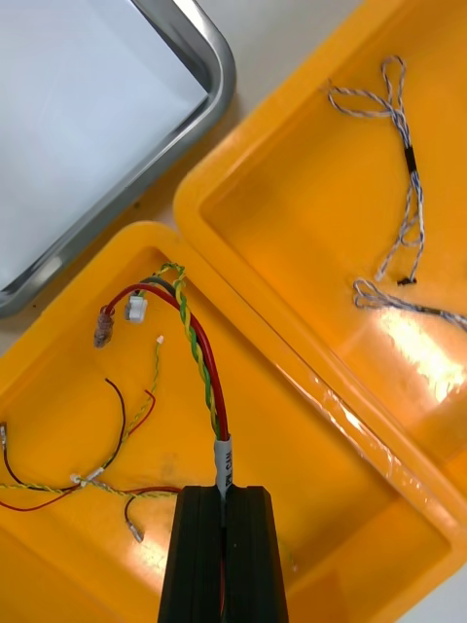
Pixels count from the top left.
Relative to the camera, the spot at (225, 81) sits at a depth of 9.7 inches.
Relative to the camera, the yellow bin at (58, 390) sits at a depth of 12.0 inches.
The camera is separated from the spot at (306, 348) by 9.7 inches.
